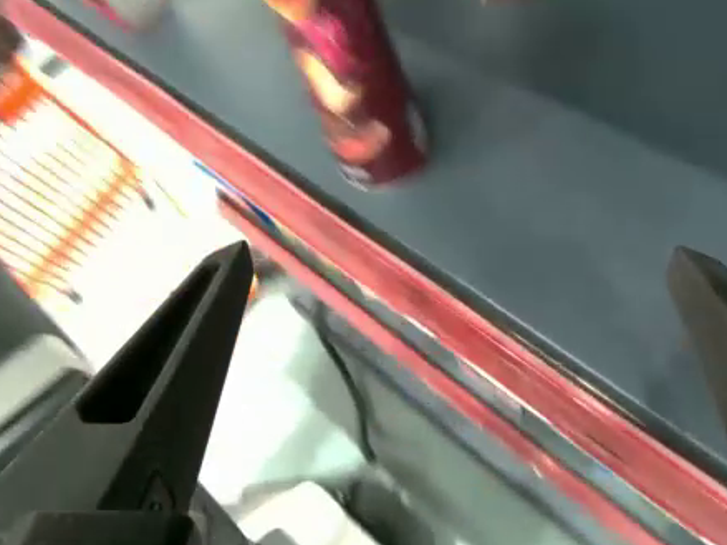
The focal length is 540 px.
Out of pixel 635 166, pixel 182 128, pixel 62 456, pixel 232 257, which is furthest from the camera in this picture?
pixel 182 128

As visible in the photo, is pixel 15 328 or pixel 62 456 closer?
pixel 62 456

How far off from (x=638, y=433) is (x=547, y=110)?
21.0 cm

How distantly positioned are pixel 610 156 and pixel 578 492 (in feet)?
1.619

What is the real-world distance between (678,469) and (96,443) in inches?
10.98

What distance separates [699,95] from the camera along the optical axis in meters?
0.323

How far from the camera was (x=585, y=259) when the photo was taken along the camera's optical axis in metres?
0.302

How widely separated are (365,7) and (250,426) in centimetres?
125.6

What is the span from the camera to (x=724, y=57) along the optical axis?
0.328 m

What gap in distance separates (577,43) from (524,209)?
5.40 inches

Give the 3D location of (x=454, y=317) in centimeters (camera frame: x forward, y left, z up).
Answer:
(32.0, -5.5, -2.7)

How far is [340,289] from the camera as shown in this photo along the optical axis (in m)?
0.774

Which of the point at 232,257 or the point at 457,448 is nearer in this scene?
the point at 232,257

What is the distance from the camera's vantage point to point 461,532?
3.766 feet

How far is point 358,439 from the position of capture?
1.316 m

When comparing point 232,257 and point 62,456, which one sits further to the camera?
point 232,257

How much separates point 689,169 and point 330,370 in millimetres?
1157

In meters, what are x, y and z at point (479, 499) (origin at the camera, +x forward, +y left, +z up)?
(1.160, -0.255, -0.498)

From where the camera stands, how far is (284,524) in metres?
1.171

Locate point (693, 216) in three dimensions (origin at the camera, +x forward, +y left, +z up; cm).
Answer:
(29.4, -19.2, 3.3)

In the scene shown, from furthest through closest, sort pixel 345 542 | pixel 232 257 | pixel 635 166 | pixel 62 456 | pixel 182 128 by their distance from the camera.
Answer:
pixel 345 542 > pixel 182 128 > pixel 635 166 > pixel 232 257 > pixel 62 456

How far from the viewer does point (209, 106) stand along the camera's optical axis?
433 millimetres

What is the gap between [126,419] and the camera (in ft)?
0.279
